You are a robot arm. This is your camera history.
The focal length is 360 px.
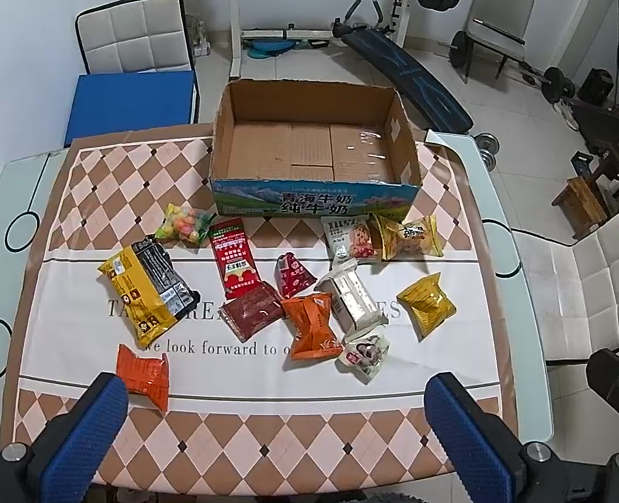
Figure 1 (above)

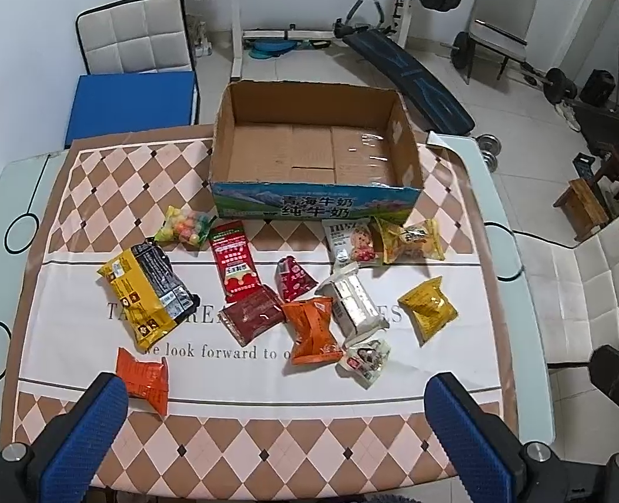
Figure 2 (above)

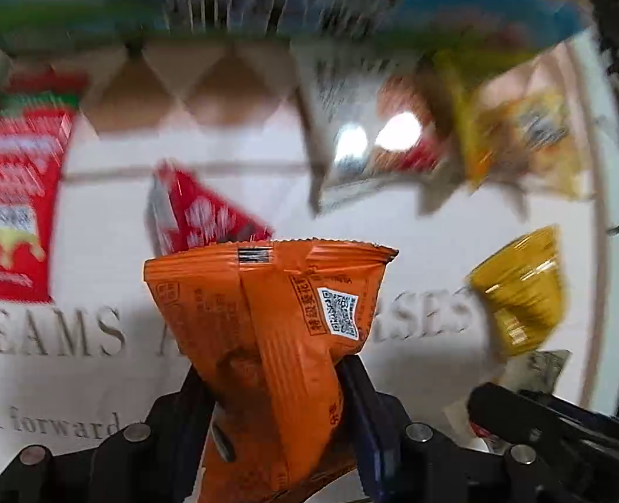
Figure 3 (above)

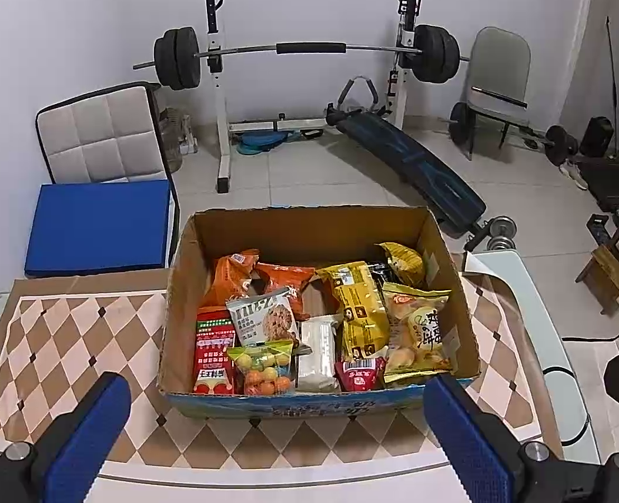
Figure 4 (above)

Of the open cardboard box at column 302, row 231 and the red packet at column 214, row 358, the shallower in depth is the red packet.
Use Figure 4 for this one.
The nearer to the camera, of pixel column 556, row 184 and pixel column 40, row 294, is pixel column 40, row 294.
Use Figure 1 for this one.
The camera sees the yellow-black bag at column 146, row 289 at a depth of 51 cm.
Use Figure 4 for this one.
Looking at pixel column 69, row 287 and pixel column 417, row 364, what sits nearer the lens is pixel column 417, row 364.
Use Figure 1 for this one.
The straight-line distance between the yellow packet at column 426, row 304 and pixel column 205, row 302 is 35 cm.
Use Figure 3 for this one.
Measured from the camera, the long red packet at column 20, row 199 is 15 cm away.
